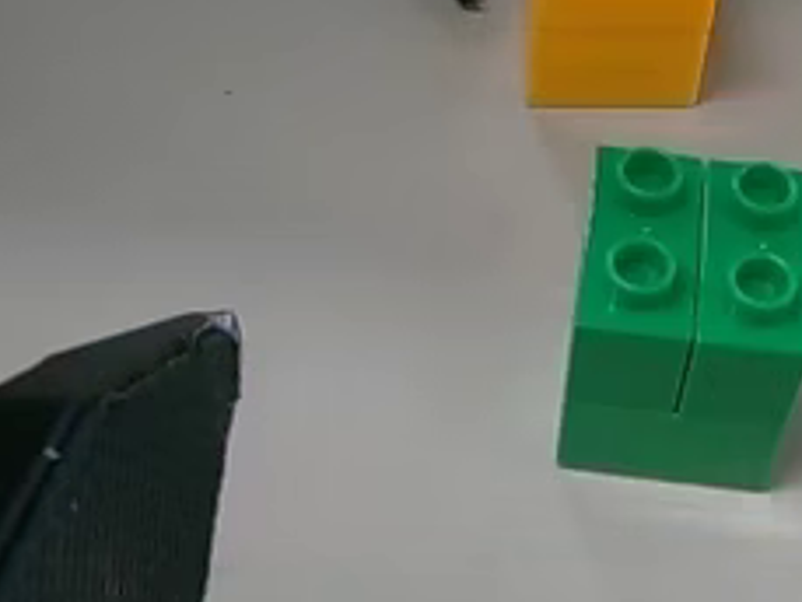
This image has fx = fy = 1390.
**Question:** Would moving the green cube at <646, 236> left or right bring it to the horizontal centre of the image?
**Answer:** left

**Question:** From what you can see, is the green cube at <646, 236> too wide to fit between fingers opened to 3 cm? Answer yes or no.
**Answer:** no

